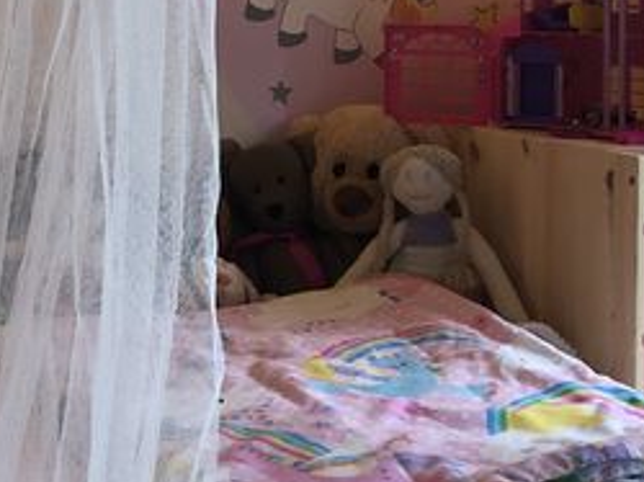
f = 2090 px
**Question:** If I'm looking through this camera, how far away is the pink toy house at [601, 11]?
**Answer:** Maybe 9.8 ft.

**Question:** Work out whether the plush toy at [349, 179] or the pink blanket at [457, 442] is the more distant one.
**Answer:** My answer is the plush toy.

